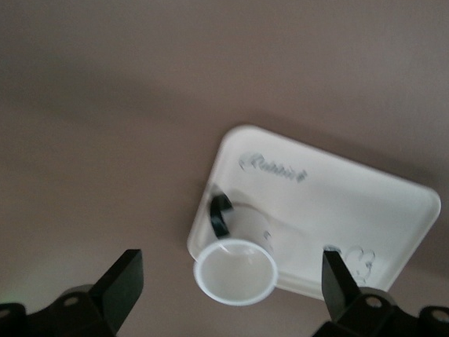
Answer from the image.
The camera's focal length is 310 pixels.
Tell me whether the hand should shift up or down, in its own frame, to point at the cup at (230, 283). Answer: Shift down.
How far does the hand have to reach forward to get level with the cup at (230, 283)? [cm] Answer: That'd be 20.9 cm.
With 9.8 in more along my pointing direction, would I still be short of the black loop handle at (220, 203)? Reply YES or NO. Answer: NO
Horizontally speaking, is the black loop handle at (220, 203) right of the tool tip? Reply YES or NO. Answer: NO
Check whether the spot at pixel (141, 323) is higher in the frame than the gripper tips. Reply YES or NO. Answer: NO.
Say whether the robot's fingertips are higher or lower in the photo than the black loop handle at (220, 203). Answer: The robot's fingertips are lower in the photo.
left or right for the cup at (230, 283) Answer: I'd say left.
